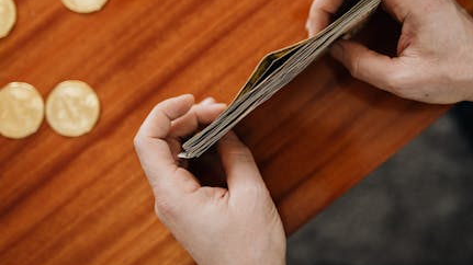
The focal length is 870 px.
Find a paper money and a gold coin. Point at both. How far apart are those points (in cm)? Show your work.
Paper money: at (280, 75), depth ≈ 51.5 cm
Gold coin: at (72, 108), depth ≈ 59.9 cm
Gap in the image plane ≈ 14.4 cm
Depth gap = 59.9 − 51.5 = 8.4 cm
Straight-line distance = √(gap in the image plane² + depth gap²) = √(14.4² + 8.4²) = 16.7 cm
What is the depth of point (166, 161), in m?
0.56
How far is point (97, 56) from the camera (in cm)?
60.7
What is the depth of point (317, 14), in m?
0.59
